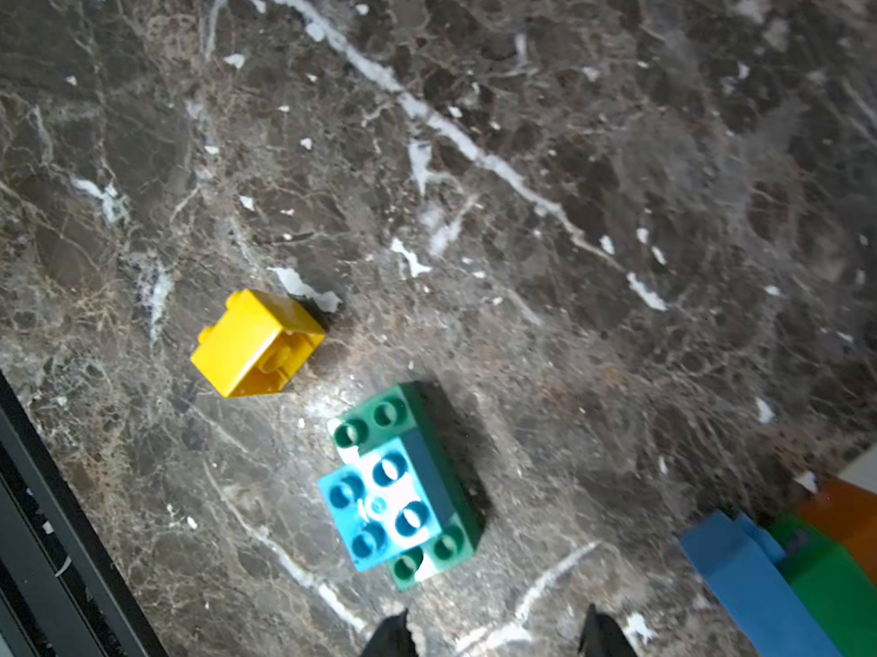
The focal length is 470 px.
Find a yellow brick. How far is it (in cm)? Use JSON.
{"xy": [263, 338], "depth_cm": 16.0}
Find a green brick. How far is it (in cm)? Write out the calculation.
Pixel: (825, 576)
Endpoints: (809, 609), (860, 568)
Size in the image = √((860 − 809)² + (609 − 568)²) = 65 px
Actual size ≈ 1.9 cm
Distance = focal length × actual size ÷ size in the image = 470 × 1.9 ÷ 65 = 13.7 cm
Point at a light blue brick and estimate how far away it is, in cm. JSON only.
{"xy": [384, 495], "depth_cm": 15.1}
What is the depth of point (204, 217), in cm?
19.6
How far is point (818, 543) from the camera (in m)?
0.15
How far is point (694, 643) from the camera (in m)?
0.18
